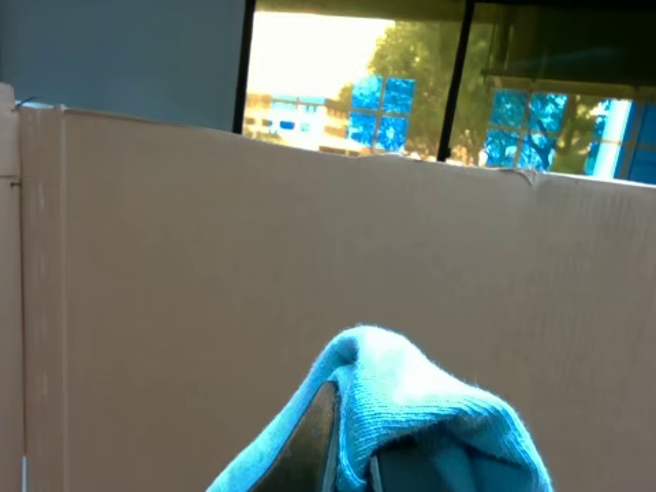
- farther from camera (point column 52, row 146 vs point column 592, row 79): point column 592, row 79
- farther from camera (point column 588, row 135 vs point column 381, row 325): point column 588, row 135
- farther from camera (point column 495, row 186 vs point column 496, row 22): point column 496, row 22
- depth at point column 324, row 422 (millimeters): 74
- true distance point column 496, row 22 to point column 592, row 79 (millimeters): 499
